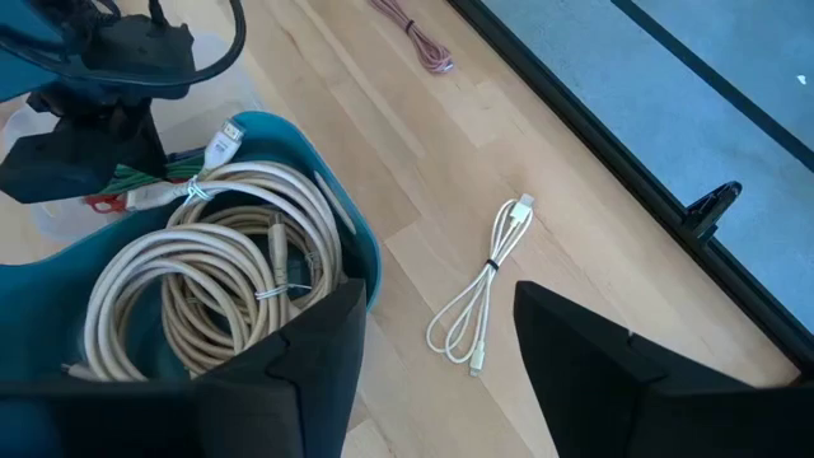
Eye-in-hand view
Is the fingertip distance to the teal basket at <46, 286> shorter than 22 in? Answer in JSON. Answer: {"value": true}
